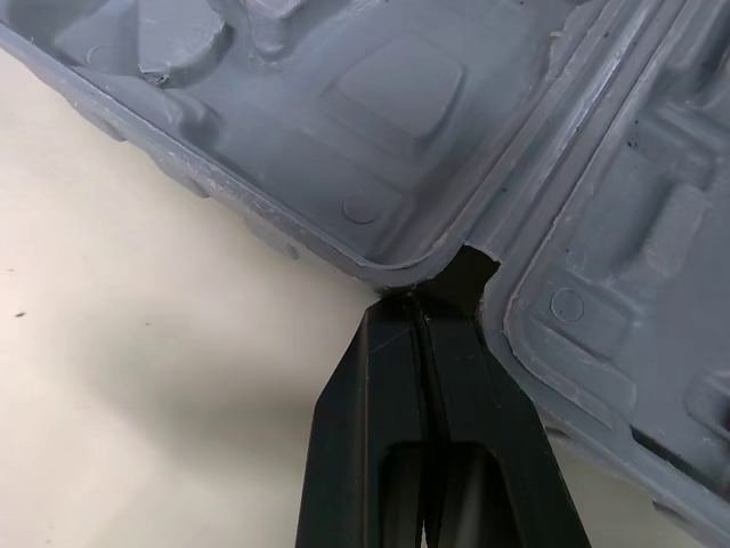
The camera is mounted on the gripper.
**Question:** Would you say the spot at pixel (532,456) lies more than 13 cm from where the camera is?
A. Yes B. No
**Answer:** B

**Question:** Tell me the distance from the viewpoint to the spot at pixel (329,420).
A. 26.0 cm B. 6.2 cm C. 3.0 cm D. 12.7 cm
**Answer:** B

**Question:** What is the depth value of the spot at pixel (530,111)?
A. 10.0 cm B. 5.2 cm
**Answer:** A

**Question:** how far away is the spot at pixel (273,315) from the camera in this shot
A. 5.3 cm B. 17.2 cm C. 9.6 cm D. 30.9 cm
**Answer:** C

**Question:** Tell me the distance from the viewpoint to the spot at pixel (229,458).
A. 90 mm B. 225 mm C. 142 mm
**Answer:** A

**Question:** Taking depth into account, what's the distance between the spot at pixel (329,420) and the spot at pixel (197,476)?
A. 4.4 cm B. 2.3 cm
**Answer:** A

